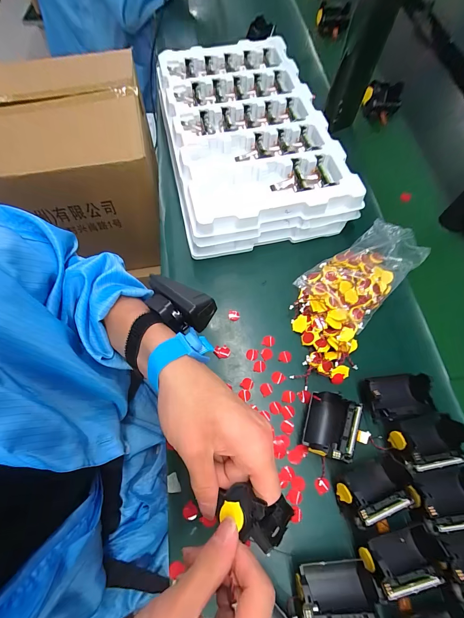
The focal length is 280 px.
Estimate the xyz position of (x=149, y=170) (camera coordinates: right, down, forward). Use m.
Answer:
(-0.140, -0.224, 0.503)

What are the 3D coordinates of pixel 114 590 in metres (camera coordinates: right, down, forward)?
(-0.161, 0.389, 0.320)

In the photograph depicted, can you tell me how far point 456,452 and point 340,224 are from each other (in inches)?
13.14

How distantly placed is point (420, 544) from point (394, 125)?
0.66 metres

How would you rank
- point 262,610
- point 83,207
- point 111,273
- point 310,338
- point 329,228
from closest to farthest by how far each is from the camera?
point 262,610 < point 111,273 < point 310,338 < point 329,228 < point 83,207

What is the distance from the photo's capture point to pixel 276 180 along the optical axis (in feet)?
1.50

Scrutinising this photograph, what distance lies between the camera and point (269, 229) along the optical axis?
439 mm

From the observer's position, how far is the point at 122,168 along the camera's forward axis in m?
0.48

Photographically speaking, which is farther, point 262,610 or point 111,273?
point 111,273

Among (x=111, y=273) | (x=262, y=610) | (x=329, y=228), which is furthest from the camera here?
(x=329, y=228)

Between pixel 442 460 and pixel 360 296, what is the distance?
0.707 ft

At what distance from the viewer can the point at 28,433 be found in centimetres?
18.8

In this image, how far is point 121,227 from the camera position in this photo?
0.58 metres

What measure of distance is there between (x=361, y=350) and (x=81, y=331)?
34.1 centimetres

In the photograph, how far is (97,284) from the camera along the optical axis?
287mm

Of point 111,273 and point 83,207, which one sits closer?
point 111,273

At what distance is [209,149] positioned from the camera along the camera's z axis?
49.0 centimetres

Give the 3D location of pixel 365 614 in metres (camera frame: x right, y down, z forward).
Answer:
(0.126, 0.286, 0.224)

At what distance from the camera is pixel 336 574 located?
0.809ft

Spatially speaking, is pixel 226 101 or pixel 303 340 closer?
pixel 303 340

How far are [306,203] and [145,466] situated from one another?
457 mm

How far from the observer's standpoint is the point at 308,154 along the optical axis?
46.2 cm

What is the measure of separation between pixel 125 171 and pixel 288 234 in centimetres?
28.4
